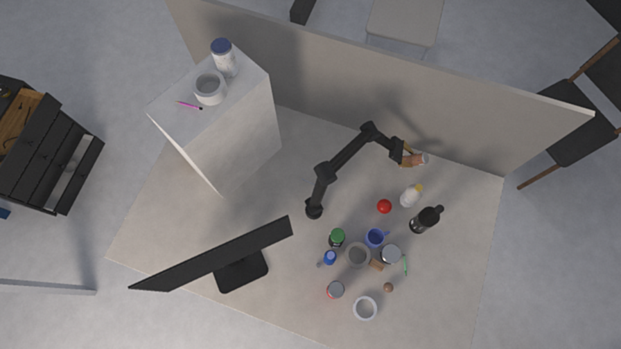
**What's the depth to the monitor seen at <222, 258>?
[A] 127 cm
[B] 251 cm
[C] 495 cm**
A

**Compute the depth of the mug seen at <375, 237> in camera coordinates.
[A] 345 cm
[B] 73 cm
[C] 159 cm**
C

**How much is the distance from the mug seen at <375, 237> to the can seen at <224, 57>?
[A] 321 cm
[B] 176 cm
[C] 96 cm**
C

**The monitor seen at <222, 258> from the bottle seen at <425, 219>, distance?
[A] 77 cm
[B] 128 cm**
A

**For the bottle seen at <425, 219> and the can seen at <224, 57>, whose distance to the camera is larger?
[A] the bottle
[B] the can**
A

**For this image, determine the depth of the surface at <188, 76>.
[A] 73 cm
[B] 120 cm**
B

**Farther one, the surface at <235, 78> or the surface at <259, 273>?
[A] the surface at <235, 78>
[B] the surface at <259, 273>**
B

**distance camera the surface at <222, 314>
[A] 309 cm
[B] 216 cm
[C] 151 cm**
B

